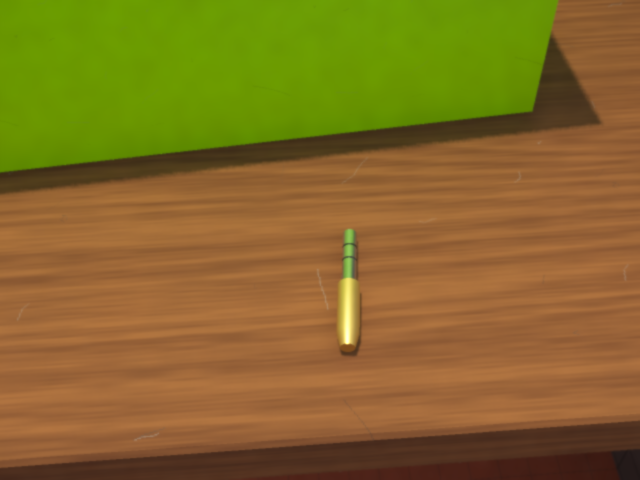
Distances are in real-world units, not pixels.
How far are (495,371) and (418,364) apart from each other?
0.101ft

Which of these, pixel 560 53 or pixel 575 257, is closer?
pixel 575 257

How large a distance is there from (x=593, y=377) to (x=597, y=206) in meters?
0.10

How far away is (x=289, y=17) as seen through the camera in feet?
1.26

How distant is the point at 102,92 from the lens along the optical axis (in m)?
0.40

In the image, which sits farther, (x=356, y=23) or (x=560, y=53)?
(x=560, y=53)

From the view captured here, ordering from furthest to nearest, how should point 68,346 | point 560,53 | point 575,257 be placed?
point 560,53 → point 575,257 → point 68,346

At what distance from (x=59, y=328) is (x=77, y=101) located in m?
0.11

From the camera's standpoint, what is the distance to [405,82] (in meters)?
0.42

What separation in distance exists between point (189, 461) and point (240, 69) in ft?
0.58

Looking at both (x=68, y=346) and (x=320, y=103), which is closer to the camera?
(x=68, y=346)

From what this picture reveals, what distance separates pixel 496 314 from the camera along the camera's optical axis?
14.54 inches

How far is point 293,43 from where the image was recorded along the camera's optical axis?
1.295 feet

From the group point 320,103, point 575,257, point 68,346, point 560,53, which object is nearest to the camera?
point 68,346

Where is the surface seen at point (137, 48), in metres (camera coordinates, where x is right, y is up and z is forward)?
(-0.080, 0.084, 0.383)

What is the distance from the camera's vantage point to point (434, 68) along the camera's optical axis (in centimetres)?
41.9

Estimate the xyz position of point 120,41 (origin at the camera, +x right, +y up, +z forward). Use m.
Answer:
(-0.086, 0.086, 0.379)

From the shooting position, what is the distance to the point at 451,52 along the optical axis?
1.356 feet

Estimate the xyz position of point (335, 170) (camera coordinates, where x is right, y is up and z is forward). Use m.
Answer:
(0.008, 0.034, 0.426)

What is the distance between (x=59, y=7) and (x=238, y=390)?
0.17 m

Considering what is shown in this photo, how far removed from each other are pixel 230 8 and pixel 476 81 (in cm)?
12.9

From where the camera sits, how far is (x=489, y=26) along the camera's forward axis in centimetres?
40.5

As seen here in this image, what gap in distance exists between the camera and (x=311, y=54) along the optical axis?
1.315 feet
